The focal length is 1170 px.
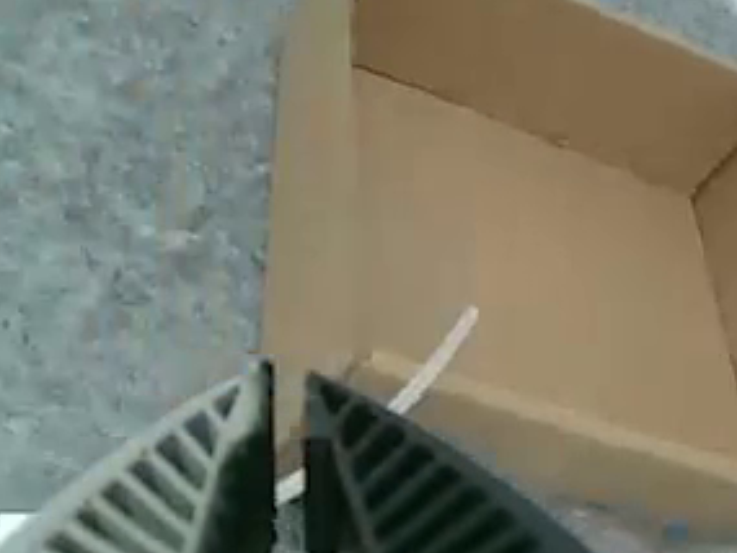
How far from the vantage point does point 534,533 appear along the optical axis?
102 mm

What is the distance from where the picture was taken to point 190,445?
0.389 ft

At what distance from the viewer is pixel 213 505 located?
0.361 feet

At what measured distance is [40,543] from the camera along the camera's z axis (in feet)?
0.333

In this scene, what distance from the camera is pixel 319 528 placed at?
125 mm

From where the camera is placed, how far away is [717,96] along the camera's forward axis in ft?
1.349

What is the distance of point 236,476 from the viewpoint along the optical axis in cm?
11.9

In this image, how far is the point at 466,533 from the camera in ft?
0.342
